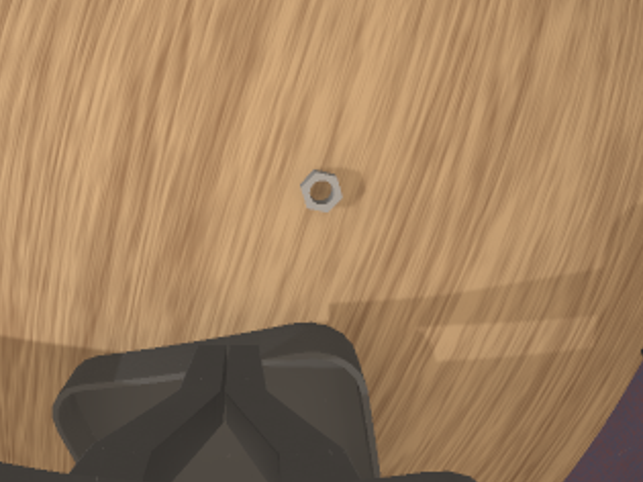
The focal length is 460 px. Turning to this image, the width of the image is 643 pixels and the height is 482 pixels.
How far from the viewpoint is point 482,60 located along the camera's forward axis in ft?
0.504

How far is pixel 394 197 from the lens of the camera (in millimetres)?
166

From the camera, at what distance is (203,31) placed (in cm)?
14.1

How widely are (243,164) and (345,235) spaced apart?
0.149 feet

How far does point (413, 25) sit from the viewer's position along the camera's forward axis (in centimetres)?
14.8

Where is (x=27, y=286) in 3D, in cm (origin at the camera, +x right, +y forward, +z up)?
(-12.1, 16.2, -2.1)

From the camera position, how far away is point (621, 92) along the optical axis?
0.534ft

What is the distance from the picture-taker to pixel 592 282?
0.189 metres

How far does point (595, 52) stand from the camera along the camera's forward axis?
6.16 inches

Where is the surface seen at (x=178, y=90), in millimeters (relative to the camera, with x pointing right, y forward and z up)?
(-49, 146, 52)

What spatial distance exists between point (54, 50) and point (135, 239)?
0.257ft

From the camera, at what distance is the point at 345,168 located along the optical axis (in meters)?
0.161

